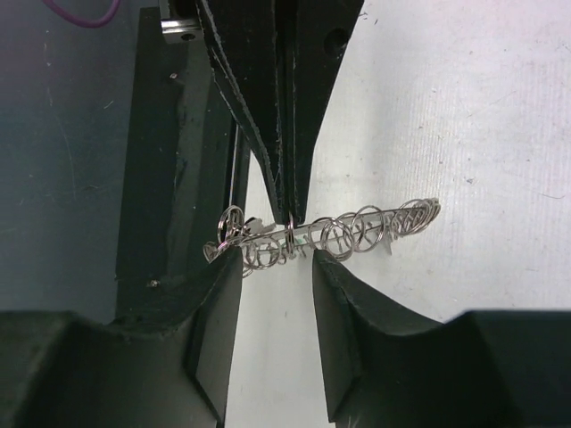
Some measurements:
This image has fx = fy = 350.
**whats closer to the camera the surface at (366,412) or the surface at (38,229)**
The surface at (366,412)

**Tell me the distance from the camera to the surface at (58,93).**
45.3 centimeters

**I'm wondering how far the surface at (38,229) is from the surface at (58,93).**
18.0 centimeters

**Taking depth into account, what's the distance between the surface at (114,33) and the surface at (54,42)?**
9.3 centimeters

**Camera distance of the surface at (86,45)?**
44.4 centimeters

**How far back from the lens is the surface at (114,33)?**
43.5 centimeters

